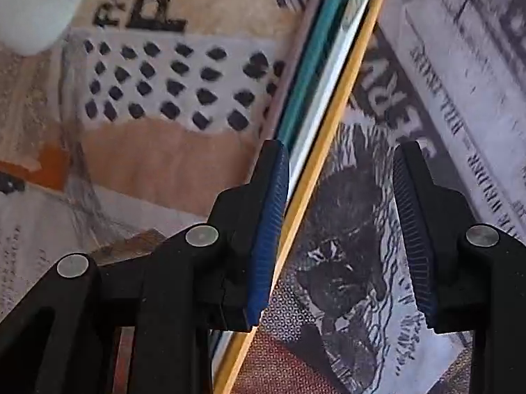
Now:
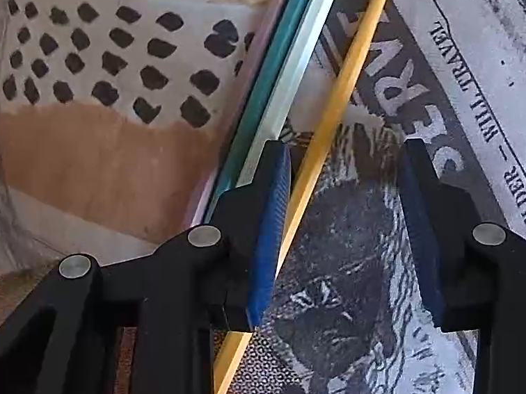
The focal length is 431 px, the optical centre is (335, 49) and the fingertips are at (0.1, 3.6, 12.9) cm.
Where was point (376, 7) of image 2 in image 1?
[365, 33]
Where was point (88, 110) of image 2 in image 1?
[155, 123]
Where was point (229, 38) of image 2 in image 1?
[261, 65]
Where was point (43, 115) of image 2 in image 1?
[120, 129]
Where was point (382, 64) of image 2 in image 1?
[373, 79]
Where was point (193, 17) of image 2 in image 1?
[233, 49]
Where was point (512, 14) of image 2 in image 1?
[475, 33]
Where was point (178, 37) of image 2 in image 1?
[223, 66]
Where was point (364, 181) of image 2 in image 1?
[361, 166]
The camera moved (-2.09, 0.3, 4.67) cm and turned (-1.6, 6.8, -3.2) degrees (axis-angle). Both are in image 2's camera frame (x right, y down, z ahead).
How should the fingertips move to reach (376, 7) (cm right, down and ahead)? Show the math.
In image 1: (365, 33)
Lens distortion: small
With the camera's turn undone = (365, 33) rotated by (1.6, -6.8, 3.2) degrees = (315, 21)
Disparity in x = 315 - 376 = -61 px
Pixels from centre = 315 - 335 = -20 px
Depth = (focal length * move right - pixels from centre * move ahead) / disparity = (431 * (-2.09) - (-20) * 4.67) / (-61) = (-900.79 - (-93.4)) / (-61) = -807.39 / (-61) = 13.2 cm
Right of the camera = (x - centre x) * depth / focal length = (376 - 335) * 13.2 / 431 = 1.3 cm
Down from the camera = (y - centre y) * depth / focal length = (7 - 49) * 13.2 / 431 = -1.3 cm
From the fingertips = (right, down, depth) - fingertips = (1.3, -1.3, 13.2) - (0.1, 3.6, 12.9) = (1.2, -4.9, 0.3) cm
Would the fingertips close on that exact spot? no
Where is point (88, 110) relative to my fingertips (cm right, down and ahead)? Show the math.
In image 1: (155, 123)
Lens distortion: too large to triangulate
Estimated depth: about 13.5 cm
Right of the camera: about -8.9 cm
Down from the camera: about 2.2 cm
From the fingertips = (right, down, depth) - fingertips = (-8.9, 2.2, 13.5) - (0.1, 3.6, 12.9) = (-9.0, -1.4, 0.6) cm
Would the fingertips close on that exact spot? no
